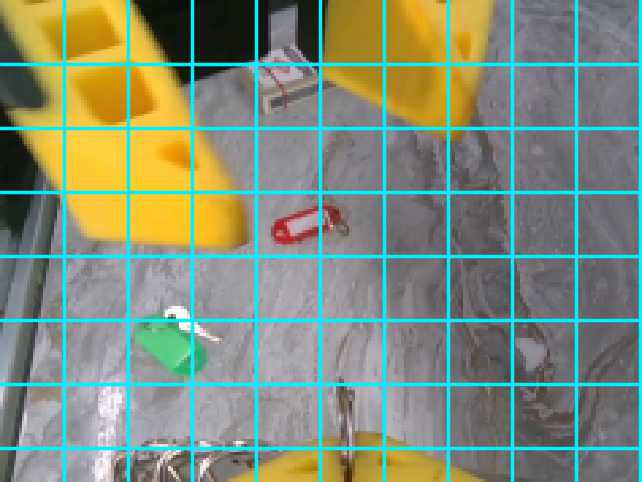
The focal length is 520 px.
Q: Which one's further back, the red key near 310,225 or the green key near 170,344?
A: red key
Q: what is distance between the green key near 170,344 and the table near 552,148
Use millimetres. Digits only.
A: 321
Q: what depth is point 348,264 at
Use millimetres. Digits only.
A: 342
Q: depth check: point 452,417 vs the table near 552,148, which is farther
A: table near 552,148
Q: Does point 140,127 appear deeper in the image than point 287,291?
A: nope
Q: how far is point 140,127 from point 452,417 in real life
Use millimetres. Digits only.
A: 247
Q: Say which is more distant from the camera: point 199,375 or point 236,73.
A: point 236,73
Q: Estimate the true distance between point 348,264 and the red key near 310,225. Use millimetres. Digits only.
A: 40
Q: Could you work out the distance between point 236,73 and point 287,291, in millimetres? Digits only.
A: 236
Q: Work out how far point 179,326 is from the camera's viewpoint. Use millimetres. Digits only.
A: 314
